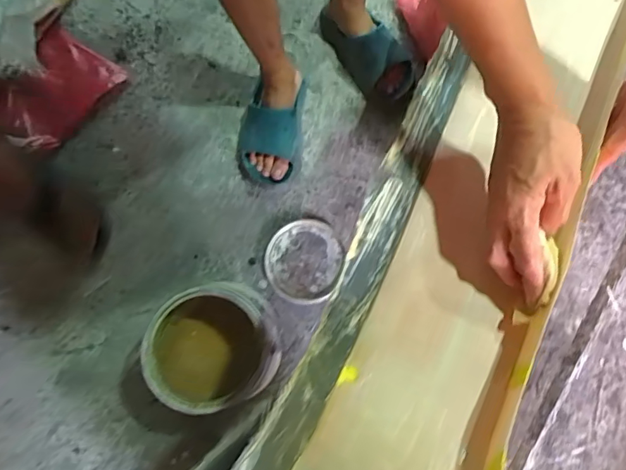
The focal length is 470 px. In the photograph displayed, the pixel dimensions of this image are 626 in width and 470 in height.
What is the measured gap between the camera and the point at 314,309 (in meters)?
0.83

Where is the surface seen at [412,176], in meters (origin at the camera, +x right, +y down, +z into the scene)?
(0.092, -0.054, 0.431)

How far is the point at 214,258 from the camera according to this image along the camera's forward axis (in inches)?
33.39

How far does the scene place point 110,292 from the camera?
82.5cm

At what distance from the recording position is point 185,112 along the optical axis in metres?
0.92

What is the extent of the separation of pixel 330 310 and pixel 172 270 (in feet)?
1.71

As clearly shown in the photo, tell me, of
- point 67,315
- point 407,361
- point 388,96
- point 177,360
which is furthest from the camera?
point 388,96

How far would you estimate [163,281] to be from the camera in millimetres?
833

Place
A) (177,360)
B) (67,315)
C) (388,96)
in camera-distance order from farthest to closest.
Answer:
(388,96), (67,315), (177,360)

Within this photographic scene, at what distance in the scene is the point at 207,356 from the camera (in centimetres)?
74.3

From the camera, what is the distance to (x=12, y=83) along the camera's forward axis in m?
0.86

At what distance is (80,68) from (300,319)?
628mm

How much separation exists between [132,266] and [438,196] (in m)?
0.60

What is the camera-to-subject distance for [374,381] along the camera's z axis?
15.34 inches

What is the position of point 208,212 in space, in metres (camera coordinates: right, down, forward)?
(-0.188, -0.041, 0.870)

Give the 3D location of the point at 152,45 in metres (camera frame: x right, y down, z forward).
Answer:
(-0.314, -0.372, 0.952)

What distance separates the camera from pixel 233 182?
0.88 metres

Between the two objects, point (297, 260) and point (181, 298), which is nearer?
point (181, 298)

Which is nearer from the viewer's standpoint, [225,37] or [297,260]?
[297,260]

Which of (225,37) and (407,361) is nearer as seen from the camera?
(407,361)

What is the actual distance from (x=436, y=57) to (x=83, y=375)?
717mm

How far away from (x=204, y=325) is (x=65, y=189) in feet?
1.11

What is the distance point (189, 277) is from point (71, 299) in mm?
190
